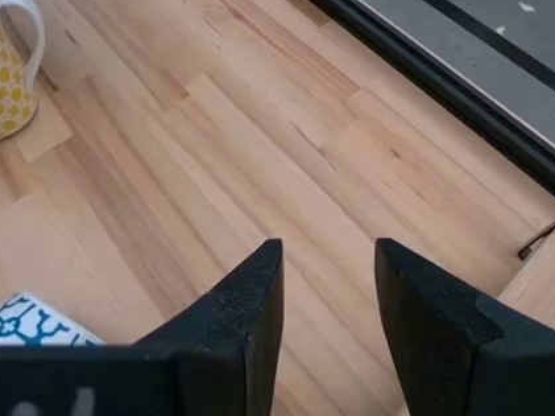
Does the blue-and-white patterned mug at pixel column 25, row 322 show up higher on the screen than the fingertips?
no
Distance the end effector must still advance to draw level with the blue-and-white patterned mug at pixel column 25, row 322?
approximately 0.081 m
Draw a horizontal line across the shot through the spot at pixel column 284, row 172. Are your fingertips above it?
no
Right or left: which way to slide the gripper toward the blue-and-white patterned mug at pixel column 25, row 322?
left
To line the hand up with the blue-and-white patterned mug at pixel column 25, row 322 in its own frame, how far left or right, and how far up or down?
left by 0.148 m, then down by 0.087 m
